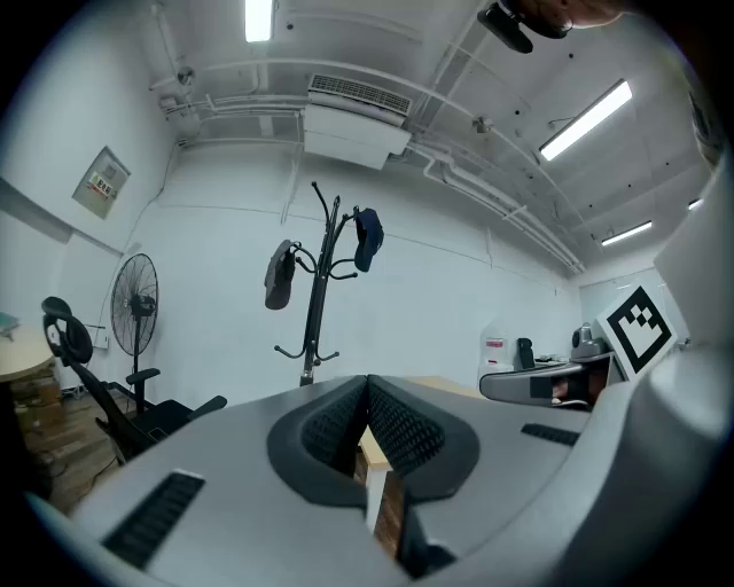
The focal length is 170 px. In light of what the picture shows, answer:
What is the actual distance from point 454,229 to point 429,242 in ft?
1.598

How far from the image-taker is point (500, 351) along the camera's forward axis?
5.154 ft

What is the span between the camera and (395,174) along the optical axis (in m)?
1.964

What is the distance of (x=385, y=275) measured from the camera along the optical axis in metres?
1.667

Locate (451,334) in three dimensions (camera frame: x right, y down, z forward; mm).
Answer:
(904, 464, 1716)

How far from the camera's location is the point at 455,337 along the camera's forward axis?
172.2cm

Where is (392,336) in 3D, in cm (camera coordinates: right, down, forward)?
(24.3, 42.5, 156.8)

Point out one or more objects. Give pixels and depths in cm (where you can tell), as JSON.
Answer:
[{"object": "coat stand", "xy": [319, 291], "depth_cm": 66.6}, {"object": "blue cap", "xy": [367, 235], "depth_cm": 67.1}, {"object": "short dark folded umbrella", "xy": [276, 274]}]

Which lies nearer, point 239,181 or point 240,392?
point 240,392

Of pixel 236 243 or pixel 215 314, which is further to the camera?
pixel 236 243

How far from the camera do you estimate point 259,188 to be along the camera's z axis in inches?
60.59

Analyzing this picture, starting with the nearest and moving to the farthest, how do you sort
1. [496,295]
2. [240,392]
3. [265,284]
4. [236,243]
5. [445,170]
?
[265,284] < [240,392] < [236,243] < [445,170] < [496,295]

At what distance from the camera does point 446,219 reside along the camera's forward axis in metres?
2.008

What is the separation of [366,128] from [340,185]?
0.659 meters

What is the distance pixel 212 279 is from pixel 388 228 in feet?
5.915

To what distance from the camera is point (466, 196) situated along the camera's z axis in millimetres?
2191

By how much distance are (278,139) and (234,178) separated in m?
0.713

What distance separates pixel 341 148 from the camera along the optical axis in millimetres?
1510
